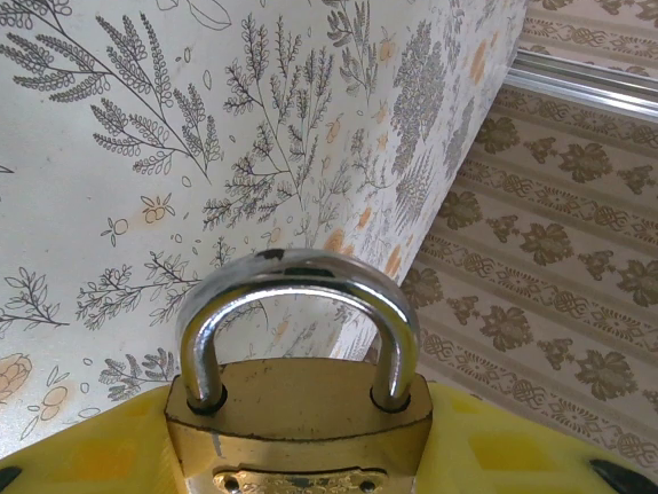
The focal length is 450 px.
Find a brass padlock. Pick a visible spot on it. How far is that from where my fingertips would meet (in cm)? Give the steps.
Where the fingertips would meet: pixel (304, 412), depth ≈ 9.4 cm
Brass padlock: pixel (285, 440), depth ≈ 7.6 cm
Forward = object depth − fingertip depth = 7.6 − 9.4 = -1.8 cm
Right of the fingertips ≈ -0.4 cm
Down from the fingertips ≈ -0.2 cm
Distance = √(forward² + right² + down²) = √((-1.8)² + (-0.4)² + (-0.2)²) = 1.9 cm
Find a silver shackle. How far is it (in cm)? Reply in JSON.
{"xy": [272, 272], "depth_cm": 7.0}
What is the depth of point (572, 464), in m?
0.062
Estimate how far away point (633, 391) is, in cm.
58.5
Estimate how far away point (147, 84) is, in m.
0.132
